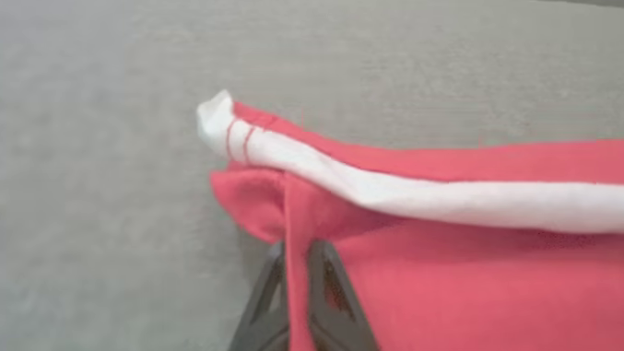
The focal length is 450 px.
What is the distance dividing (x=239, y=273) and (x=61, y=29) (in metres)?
0.154

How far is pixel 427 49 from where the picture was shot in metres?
0.227

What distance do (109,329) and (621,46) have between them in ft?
0.971

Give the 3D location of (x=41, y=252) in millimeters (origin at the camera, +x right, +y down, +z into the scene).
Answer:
(-75, 22, 122)

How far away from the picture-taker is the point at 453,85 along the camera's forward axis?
20.5 cm

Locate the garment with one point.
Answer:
(587, 310)

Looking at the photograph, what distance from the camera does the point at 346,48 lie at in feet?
0.722

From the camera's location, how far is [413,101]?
0.193 m

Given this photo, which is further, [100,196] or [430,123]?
[430,123]

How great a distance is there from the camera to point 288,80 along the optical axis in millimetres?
194

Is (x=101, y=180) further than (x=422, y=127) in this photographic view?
No

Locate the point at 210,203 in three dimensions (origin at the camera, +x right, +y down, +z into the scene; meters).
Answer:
(-0.032, 0.009, 0.141)

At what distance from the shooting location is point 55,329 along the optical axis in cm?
10.8

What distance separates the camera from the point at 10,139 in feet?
0.497

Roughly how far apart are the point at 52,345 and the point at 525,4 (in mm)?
316

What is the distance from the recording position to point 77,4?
8.86 inches

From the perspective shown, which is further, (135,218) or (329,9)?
(329,9)

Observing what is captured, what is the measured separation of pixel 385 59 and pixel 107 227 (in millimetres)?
145
